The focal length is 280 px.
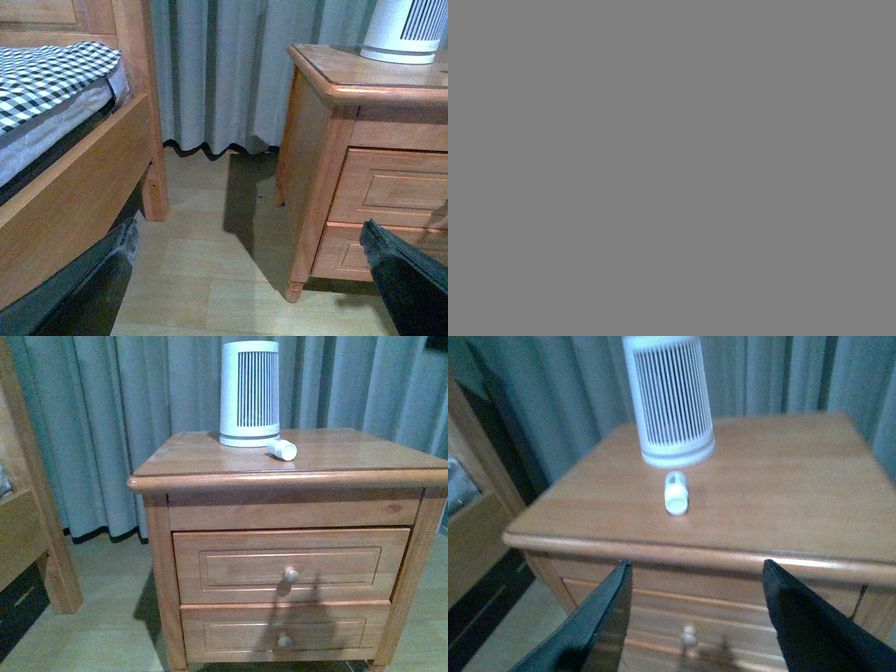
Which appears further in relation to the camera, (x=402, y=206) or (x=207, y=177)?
(x=207, y=177)

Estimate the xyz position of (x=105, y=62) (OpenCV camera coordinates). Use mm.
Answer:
(-204, -191, 482)

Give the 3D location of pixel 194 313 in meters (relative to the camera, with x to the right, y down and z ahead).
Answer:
(-0.064, 0.307, 0.604)

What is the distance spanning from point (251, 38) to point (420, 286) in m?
0.982

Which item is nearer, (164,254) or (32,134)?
(32,134)

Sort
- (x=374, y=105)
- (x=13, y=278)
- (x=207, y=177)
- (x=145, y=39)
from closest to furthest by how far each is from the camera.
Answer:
1. (x=13, y=278)
2. (x=374, y=105)
3. (x=145, y=39)
4. (x=207, y=177)

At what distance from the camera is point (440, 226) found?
0.461m

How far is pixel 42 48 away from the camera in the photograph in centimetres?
49.9

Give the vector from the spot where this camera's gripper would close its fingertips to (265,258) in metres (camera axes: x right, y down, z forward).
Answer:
(0.101, 0.206, 0.632)

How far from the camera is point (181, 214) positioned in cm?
87.9

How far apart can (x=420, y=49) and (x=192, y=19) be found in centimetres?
64.8

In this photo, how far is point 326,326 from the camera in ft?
1.901

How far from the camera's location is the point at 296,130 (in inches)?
24.08

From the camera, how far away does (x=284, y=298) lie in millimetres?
634

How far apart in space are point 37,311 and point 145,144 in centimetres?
56.4

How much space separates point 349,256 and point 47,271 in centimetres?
47.9

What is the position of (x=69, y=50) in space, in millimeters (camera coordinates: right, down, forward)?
(-272, -214, 488)

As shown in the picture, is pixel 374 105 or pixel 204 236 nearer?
pixel 374 105

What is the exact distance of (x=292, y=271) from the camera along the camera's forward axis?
56.9 cm

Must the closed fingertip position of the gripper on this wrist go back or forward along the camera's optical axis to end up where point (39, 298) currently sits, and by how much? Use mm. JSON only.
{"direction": "back", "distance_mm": 38}

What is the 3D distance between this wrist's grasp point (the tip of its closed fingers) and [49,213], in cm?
28.4

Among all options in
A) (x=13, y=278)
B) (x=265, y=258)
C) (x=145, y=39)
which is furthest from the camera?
(x=265, y=258)

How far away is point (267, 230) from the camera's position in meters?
0.829

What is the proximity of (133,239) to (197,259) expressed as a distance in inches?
26.15

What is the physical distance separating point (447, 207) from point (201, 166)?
2.740 feet

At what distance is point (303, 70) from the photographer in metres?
0.490

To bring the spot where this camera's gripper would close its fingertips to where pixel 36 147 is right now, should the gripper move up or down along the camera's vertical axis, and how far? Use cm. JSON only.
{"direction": "up", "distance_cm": 4.9}
